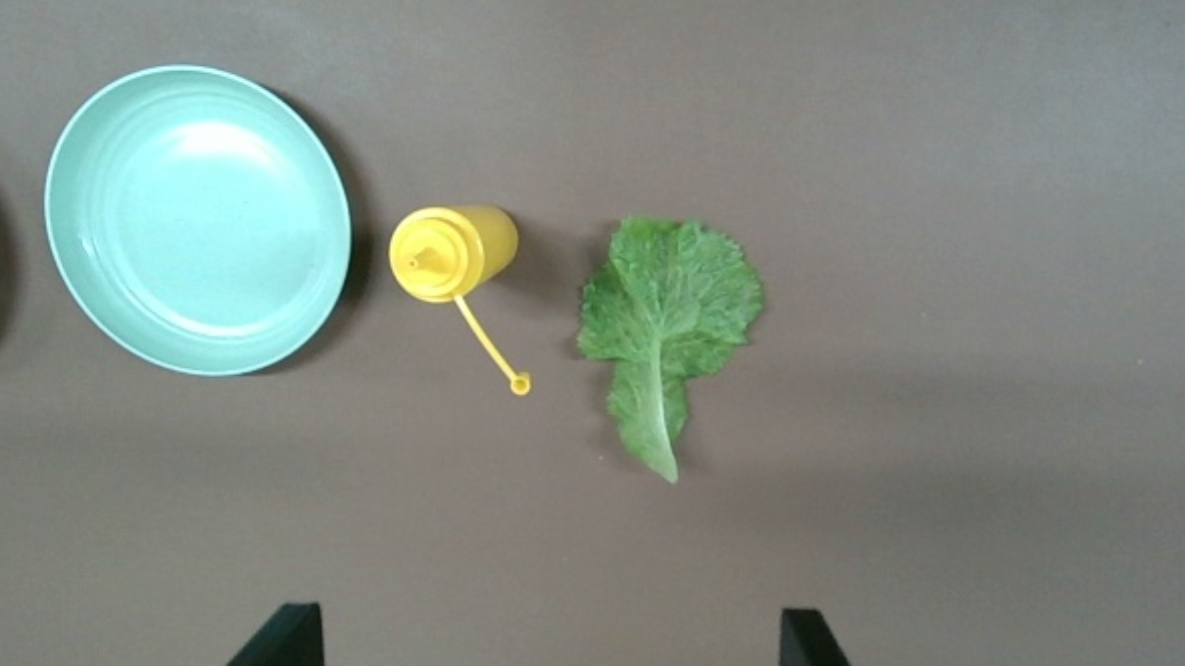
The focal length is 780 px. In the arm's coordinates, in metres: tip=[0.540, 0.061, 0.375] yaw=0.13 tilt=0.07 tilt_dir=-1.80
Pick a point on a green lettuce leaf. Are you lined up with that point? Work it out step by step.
Green lettuce leaf: pixel (666, 310)
Where the gripper would land: (602, 335)
Offset right in the image: about 0.043 m
Offset up in the image: about 0.019 m
Image right, in the arm's axes = (cos(yaw), sin(yaw)) = (cos(0.13), sin(0.13)) = (0.992, 0.130)
Image up, in the arm's axes = (-sin(yaw), cos(yaw)) = (-0.130, 0.992)
Move = offset right * image right + offset up * image up = 0.043 * (0.992, 0.130) + 0.019 * (-0.130, 0.992) = (0.040, 0.024) m
New position = tip + move = (0.540, 0.061) + (0.040, 0.024) = (0.580, 0.085) m
Length of the move = sqrt(0.040^2 + 0.024^2) = 0.047 m
Lined up (within 0.02 m)? 0.047 >= 0.02, so no
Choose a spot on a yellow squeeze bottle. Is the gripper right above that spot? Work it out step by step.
Yellow squeeze bottle: pixel (451, 250)
Where the gripper would land: (602, 335)
Offset right in the image: about -0.069 m
Offset up in the image: about 0.067 m
Image right, in the arm's axes = (cos(yaw), sin(yaw)) = (cos(0.13), sin(0.13)) = (0.992, 0.130)
Image up, in the arm's axes = (-sin(yaw), cos(yaw)) = (-0.130, 0.992)
Move = offset right * image right + offset up * image up = -0.069 * (0.992, 0.130) + 0.067 * (-0.130, 0.992) = (-0.077, 0.057) m
New position = tip + move = (0.540, 0.061) + (-0.077, 0.057) = (0.463, 0.118) m
Length of the move = sqrt((-0.077)^2 + 0.057^2) = 0.096 m
Lined up (within 0.02 m)? 0.096 >= 0.02, so no
